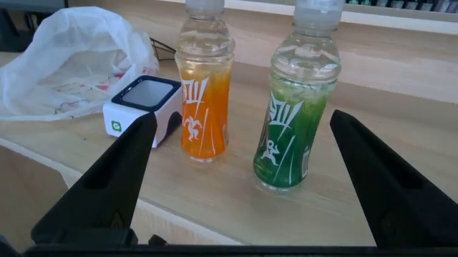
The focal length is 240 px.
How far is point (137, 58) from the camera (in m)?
0.527
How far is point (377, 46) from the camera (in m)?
0.520
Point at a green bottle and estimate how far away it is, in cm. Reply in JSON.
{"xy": [293, 106], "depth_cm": 23.4}
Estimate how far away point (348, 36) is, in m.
0.530
